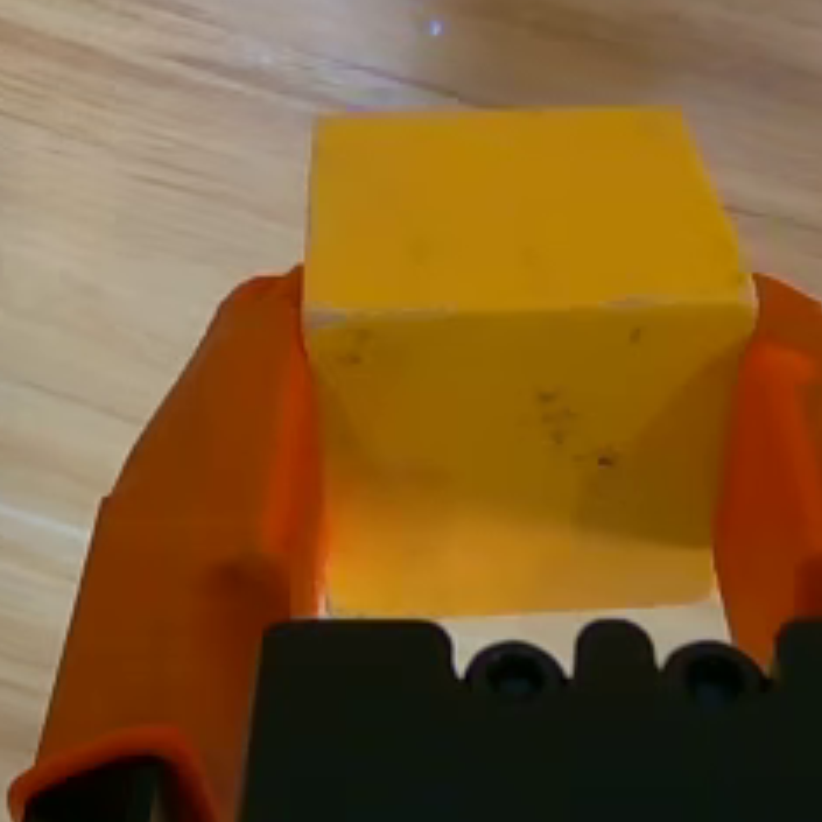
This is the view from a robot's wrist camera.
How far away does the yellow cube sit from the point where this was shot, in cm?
12.6 cm.
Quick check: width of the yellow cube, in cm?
3.9 cm.
